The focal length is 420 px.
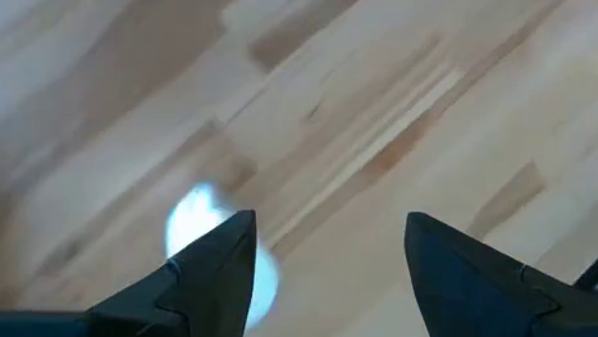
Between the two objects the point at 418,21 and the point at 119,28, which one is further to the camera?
the point at 418,21

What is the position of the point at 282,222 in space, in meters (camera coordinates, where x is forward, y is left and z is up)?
(0.278, 0.011, -0.036)

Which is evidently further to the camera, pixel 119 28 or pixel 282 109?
pixel 282 109

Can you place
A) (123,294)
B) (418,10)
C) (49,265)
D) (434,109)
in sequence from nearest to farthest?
(123,294) → (49,265) → (418,10) → (434,109)

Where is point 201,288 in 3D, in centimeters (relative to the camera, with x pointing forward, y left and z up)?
(6.6, 1.5, -1.9)

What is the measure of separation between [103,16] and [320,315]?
0.783 ft

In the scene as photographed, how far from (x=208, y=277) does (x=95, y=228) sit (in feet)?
0.666

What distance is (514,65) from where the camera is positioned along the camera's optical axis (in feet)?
1.008

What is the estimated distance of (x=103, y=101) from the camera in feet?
0.752

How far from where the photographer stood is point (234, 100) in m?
0.251

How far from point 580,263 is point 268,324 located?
0.294m

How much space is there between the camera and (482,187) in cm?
32.3

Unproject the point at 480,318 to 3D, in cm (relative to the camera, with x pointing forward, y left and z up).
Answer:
(7.3, -3.2, -2.6)

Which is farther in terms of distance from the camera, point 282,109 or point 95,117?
point 282,109

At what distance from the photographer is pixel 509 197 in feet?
1.095

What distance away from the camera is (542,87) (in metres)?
0.320

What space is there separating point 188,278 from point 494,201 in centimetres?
31.5

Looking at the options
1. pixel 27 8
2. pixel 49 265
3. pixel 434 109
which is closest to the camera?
pixel 27 8

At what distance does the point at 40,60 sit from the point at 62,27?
2.1cm

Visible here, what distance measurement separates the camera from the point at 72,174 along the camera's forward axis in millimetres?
233

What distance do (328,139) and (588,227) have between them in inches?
10.61

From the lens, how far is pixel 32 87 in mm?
218

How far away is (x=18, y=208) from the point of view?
0.228 meters
